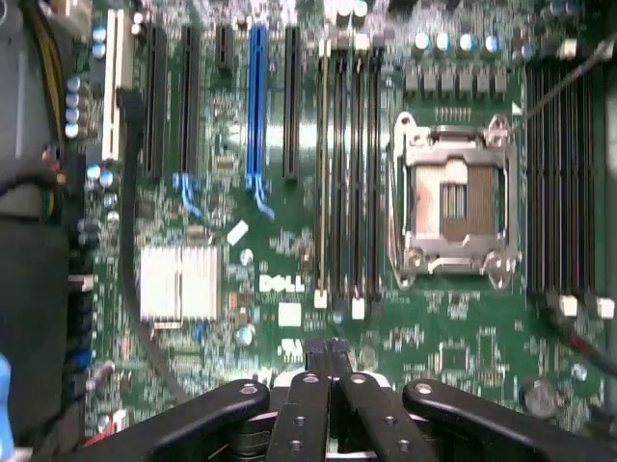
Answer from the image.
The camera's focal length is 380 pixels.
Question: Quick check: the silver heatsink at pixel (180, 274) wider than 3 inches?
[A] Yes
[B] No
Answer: B

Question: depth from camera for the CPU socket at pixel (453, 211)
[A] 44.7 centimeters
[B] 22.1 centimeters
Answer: B

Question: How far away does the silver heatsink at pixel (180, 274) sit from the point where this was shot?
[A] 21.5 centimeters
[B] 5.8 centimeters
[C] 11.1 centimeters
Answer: A

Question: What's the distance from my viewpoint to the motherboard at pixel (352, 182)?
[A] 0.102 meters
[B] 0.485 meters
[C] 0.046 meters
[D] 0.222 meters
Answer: D

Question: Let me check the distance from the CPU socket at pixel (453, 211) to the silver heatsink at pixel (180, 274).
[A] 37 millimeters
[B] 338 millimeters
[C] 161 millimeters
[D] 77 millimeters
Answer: C

